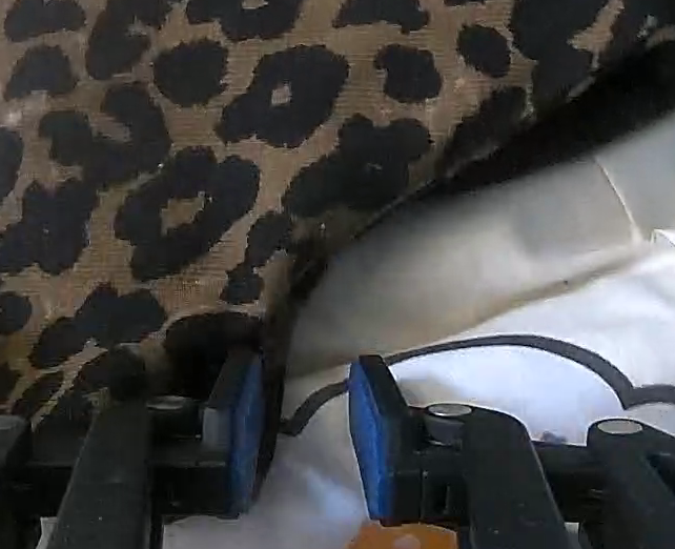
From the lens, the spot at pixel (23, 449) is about 8.5 centimetres away.
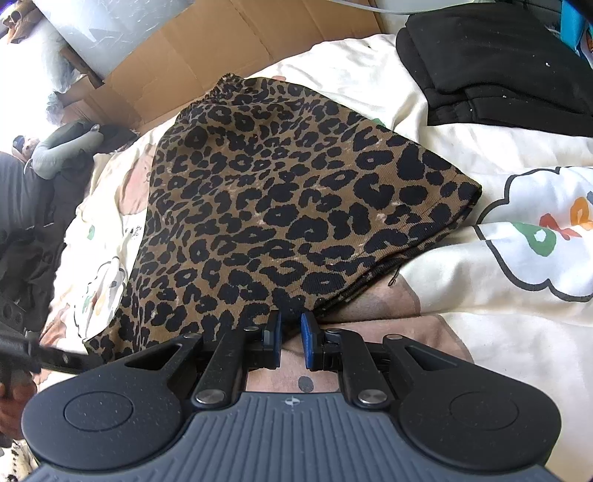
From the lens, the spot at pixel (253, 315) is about 16.6 centimetres away.
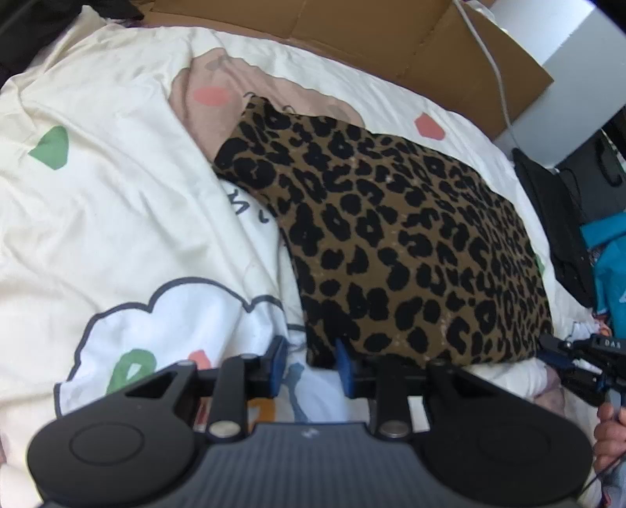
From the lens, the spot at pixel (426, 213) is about 19.8 centimetres away.
